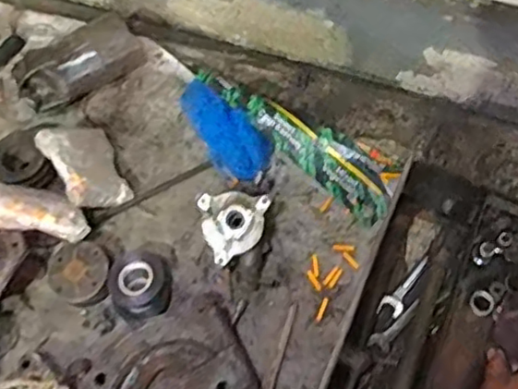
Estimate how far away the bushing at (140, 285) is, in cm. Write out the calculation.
Edge pixels: (139, 251), (139, 320)
Real size ~ 9.1 cm
Size in pixels = 320 - 251 = 69 px
Focal length ~ 630 px
Depth = focal length * real size / size in pixels = 630 * 9.1 / 69 = 83.1 cm
